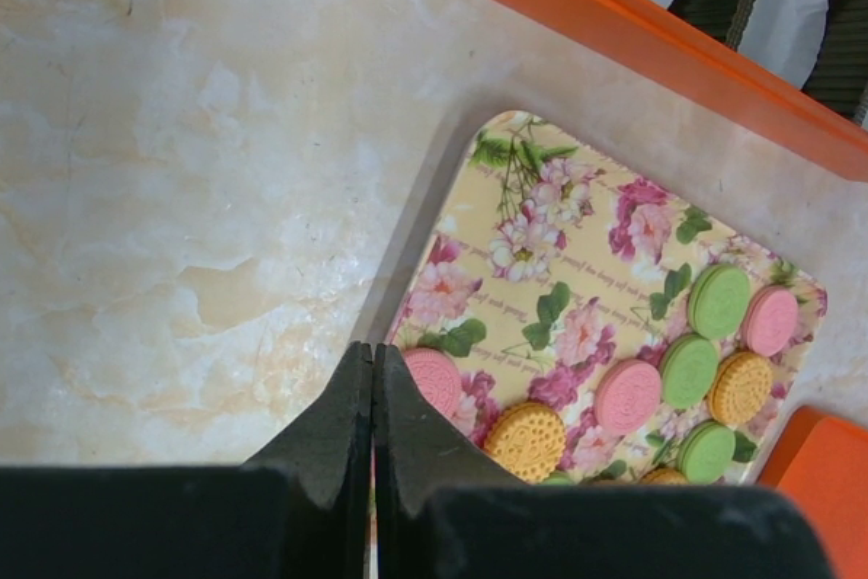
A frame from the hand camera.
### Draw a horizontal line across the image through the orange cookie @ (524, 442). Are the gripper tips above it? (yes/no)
Yes.

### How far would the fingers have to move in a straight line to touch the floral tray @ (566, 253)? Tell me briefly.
approx 19.5 cm

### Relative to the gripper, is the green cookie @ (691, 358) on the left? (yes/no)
No

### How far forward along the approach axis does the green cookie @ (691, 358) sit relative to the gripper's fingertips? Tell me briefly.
Roughly 11.7 cm ahead of the tips.

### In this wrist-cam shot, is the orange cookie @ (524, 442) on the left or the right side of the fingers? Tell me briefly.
Should be right.

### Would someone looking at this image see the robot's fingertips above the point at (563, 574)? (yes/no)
Yes.

